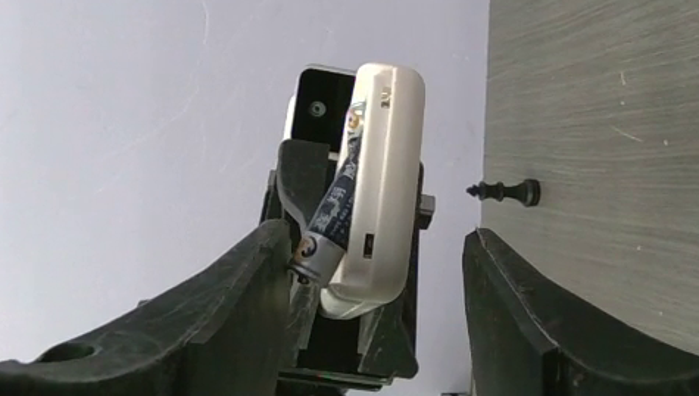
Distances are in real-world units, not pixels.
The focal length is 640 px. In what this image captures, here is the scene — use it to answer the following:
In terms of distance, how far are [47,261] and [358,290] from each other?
0.634 m

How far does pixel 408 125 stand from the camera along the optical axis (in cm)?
13.5

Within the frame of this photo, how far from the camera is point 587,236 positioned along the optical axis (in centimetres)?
47.7

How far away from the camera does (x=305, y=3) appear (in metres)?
0.706

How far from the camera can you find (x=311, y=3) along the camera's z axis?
707 millimetres

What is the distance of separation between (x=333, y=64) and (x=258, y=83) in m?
0.086

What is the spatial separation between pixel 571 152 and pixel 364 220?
411 mm

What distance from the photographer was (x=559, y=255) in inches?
20.31

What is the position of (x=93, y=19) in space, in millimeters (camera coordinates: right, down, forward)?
(-266, -187, 672)

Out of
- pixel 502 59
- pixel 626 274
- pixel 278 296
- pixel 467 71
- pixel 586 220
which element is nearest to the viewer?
pixel 278 296

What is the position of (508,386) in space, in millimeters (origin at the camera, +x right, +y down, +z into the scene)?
(25, 29, 97)

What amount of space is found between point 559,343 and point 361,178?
0.210 feet

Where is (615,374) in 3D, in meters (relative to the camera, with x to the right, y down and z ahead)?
(0.027, 0.018, 0.064)

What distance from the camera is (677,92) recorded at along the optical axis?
37.8cm

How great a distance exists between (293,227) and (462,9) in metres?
0.567

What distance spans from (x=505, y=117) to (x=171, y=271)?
38.9cm

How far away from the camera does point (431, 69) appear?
0.733 metres

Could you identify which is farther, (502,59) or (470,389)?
(470,389)

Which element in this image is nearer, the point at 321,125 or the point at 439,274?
the point at 321,125

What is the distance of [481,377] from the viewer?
0.394 feet

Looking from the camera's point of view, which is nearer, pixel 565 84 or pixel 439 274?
pixel 565 84

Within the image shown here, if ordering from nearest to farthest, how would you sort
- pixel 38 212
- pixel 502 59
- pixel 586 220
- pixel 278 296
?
pixel 278 296
pixel 586 220
pixel 502 59
pixel 38 212

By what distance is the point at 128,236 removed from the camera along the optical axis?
0.693 meters
